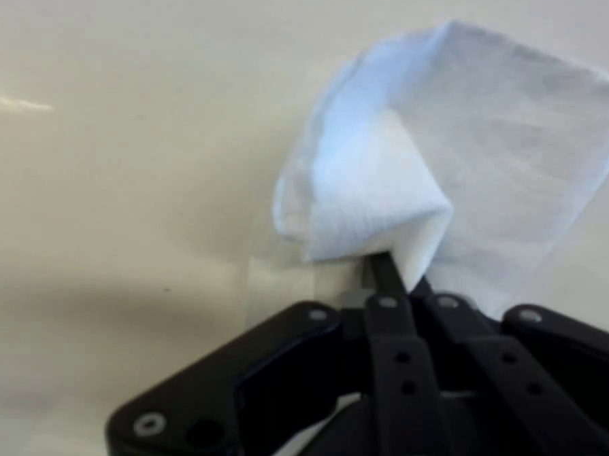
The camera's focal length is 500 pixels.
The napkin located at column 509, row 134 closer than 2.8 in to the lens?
no
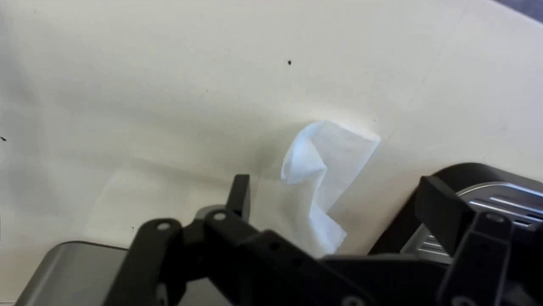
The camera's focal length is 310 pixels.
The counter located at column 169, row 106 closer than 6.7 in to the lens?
no
